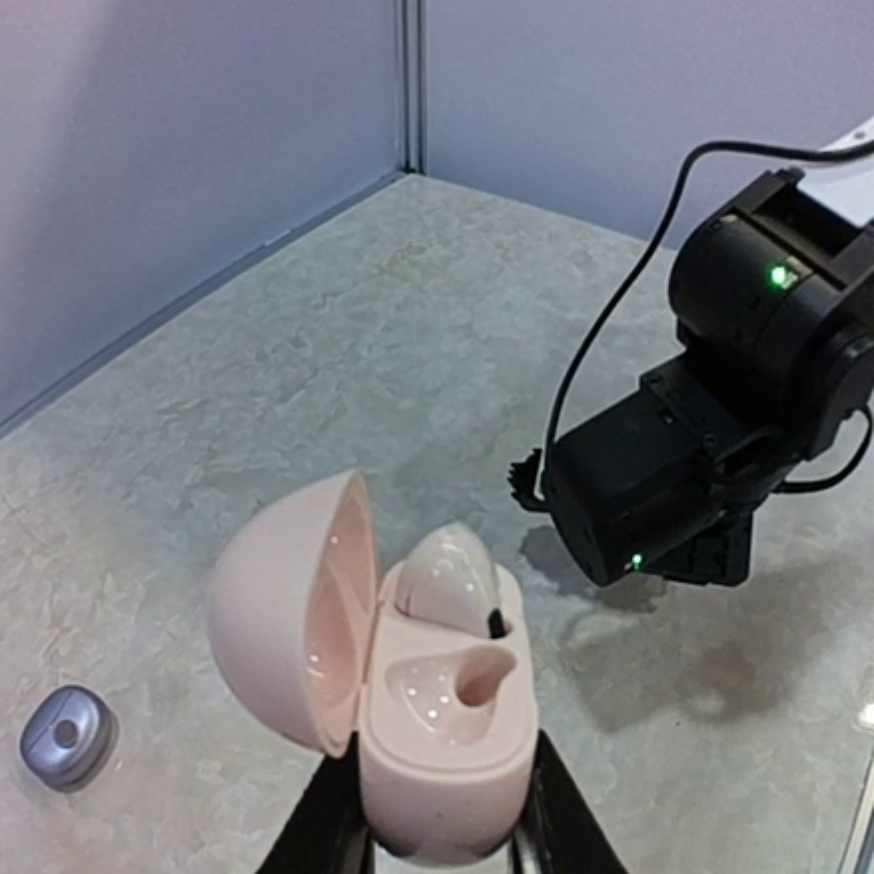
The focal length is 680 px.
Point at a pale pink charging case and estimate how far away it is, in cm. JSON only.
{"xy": [316, 649], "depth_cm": 7.1}
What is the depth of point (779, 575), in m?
0.432
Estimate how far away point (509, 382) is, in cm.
58.3
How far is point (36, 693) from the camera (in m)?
0.359
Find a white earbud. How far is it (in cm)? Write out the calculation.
Position in the image: (449, 587)
Edges: (405, 561), (497, 588)
Span in the image = sqrt((497 - 405)^2 + (588 - 561)^2) = 96 px
Real span: about 1.3 cm
Distance from the camera = focal length * real span / span in the image = 680 * 1.3 / 96 = 9.2 cm
